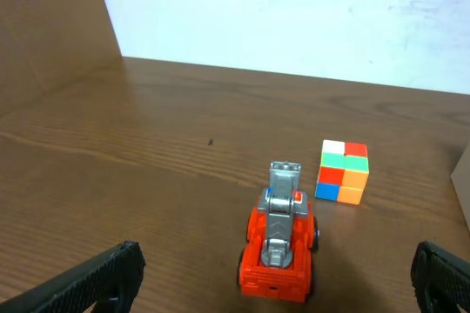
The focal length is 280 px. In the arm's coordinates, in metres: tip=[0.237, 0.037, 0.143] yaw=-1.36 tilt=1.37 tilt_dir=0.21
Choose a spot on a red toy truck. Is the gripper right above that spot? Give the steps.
Red toy truck: at (279, 243)
Where the gripper would land: below the image
Error right in the image ≈ 0.008 m
Error up in the image ≈ 0.073 m
Image right, in the arm's axes = (cos(yaw), sin(yaw)) = (cos(-1.36), sin(-1.36)) = (0.209, -0.978)
Image up, in the arm's axes = (-sin(yaw), cos(yaw)) = (0.978, 0.209)
Move = error right × image right + error up × image up = 0.008 × (0.209, -0.978) + 0.073 × (0.978, 0.209) = (0.073, 0.007) m
Target = tip + move = (0.237, 0.037) + (0.073, 0.007) = (0.310, 0.044) m
Distance to move = √(0.073² + 0.007²) = 0.073 m
Lined up (within 0.02 m)? 0.073 ≥ 0.02, so no
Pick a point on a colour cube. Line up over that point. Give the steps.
Colour cube: at (342, 172)
Where the gripper would land: below the image
Error right in the image ≈ 0.076 m
Error up in the image ≈ 0.168 m
Image right, in the arm's axes = (cos(yaw), sin(yaw)) = (cos(-1.36), sin(-1.36)) = (0.209, -0.978)
Image up, in the arm's axes = (-sin(yaw), cos(yaw)) = (0.978, 0.209)
Move = error right × image right + error up × image up = 0.076 × (0.209, -0.978) + 0.168 × (0.978, 0.209) = (0.180, -0.039) m
Target = tip + move = (0.237, 0.037) + (0.180, -0.039) = (0.417, -0.002) m
Distance to move = √(0.180² + (-0.039)²) = 0.184 m
Lined up already (within 0.02 m)? 0.184 ≥ 0.02, so no
